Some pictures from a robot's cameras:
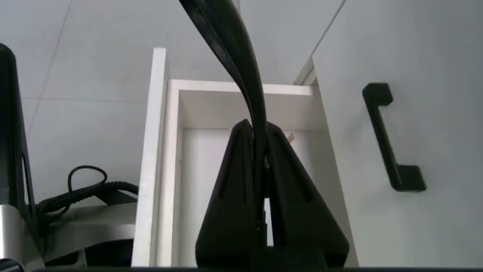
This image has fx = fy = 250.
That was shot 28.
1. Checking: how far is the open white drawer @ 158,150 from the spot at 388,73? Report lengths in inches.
9.9
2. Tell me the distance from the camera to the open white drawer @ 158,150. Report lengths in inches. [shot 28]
11.1
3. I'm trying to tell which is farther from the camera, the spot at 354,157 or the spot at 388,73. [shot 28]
spot at 354,157
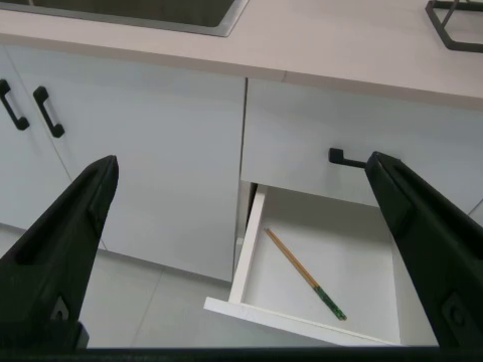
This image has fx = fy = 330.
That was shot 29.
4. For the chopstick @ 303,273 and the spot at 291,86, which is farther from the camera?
chopstick @ 303,273
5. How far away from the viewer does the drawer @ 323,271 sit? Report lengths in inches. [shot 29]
27.1
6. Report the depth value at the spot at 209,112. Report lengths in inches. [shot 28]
17.1
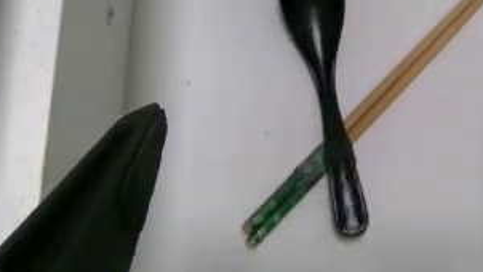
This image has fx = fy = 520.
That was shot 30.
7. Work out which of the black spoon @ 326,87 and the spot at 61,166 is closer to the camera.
spot at 61,166
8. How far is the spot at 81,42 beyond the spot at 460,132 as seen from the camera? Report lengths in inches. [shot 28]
31.9
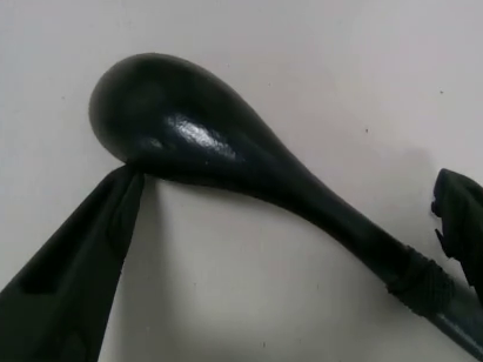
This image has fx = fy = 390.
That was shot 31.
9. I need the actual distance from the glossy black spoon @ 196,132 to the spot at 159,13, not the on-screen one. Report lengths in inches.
2.3
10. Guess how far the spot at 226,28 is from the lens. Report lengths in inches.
5.6
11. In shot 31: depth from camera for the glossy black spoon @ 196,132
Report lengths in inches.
4.3
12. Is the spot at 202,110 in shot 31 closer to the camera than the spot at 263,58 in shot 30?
yes
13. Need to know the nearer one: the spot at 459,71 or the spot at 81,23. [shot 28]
spot at 459,71
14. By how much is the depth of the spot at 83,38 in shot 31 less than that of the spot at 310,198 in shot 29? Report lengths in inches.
26.2
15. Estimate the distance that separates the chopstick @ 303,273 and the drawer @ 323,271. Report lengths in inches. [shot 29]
1.7
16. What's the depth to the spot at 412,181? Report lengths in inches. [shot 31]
5.2
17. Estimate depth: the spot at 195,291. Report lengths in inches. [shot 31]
5.0
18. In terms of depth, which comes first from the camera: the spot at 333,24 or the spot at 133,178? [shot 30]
spot at 133,178
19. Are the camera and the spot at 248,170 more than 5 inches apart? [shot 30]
yes
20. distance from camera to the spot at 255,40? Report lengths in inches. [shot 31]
5.6
